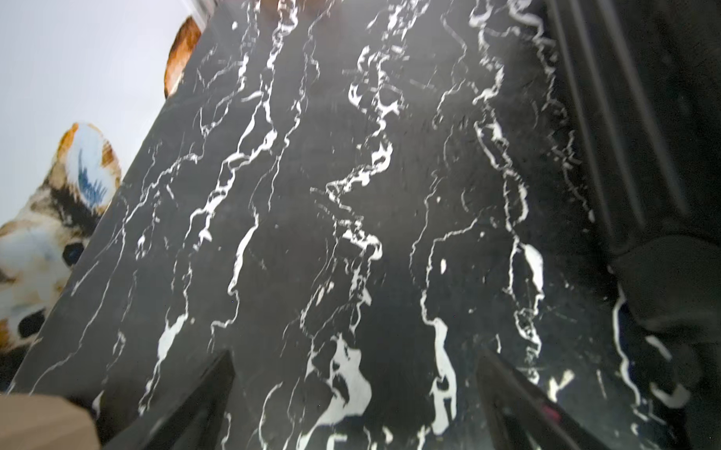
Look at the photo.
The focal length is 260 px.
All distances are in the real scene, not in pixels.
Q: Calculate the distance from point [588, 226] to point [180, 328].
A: It's about 276 mm.
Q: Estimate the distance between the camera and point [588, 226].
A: Depth: 170 mm.
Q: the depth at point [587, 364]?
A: The depth is 143 mm.
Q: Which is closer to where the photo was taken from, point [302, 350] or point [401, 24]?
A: Point [302, 350].
